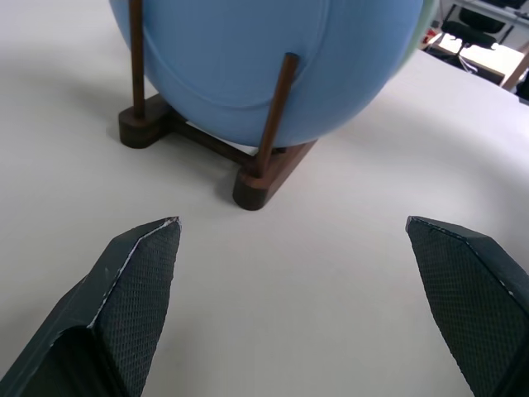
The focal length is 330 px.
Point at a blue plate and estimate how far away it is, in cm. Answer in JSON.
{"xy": [216, 51], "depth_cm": 16.2}
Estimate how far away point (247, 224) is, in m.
0.187
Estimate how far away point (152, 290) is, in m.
0.078
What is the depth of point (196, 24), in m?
0.158
